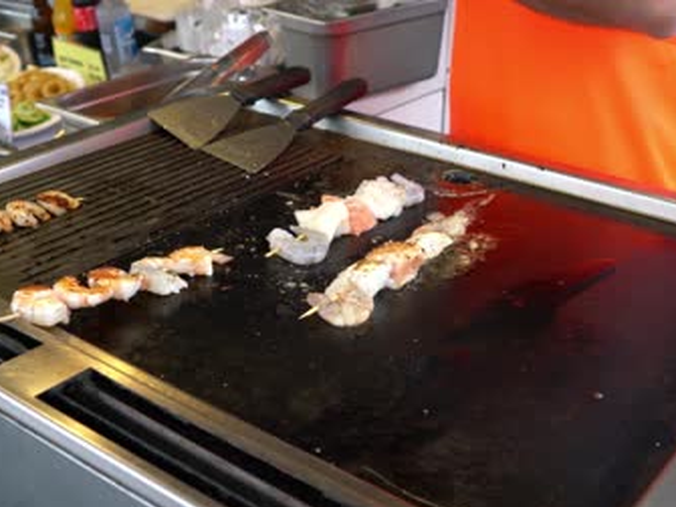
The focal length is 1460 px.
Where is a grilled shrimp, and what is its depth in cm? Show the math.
Location: (196, 261)
Edges: (168, 263), (231, 259)
Apparent size = √((231 - 168)² + (263 - 259)²) = 63 px
True size ≈ 6.3 cm
Depth = focal length × true size / apparent size = 1460 × 6.3 / 63 = 146.0 cm
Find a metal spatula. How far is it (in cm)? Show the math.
Location: (283, 130)
Edges: (222, 160), (364, 85)
Apparent size = √((364 - 222)² + (160 - 85)²) = 161 px
True size ≈ 19.0 cm
Depth = focal length × true size / apparent size = 1460 × 19.0 / 161 = 172.3 cm
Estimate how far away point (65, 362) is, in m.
1.323
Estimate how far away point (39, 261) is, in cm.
151.1
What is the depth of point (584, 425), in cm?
125.3
